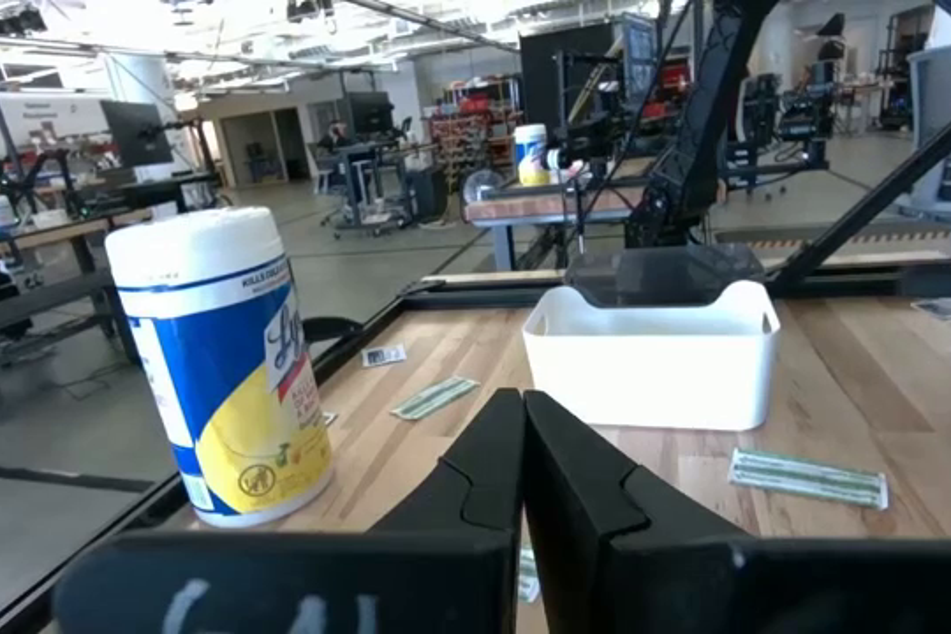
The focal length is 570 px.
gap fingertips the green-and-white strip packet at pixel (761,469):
33.8 cm
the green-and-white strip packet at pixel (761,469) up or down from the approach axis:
down
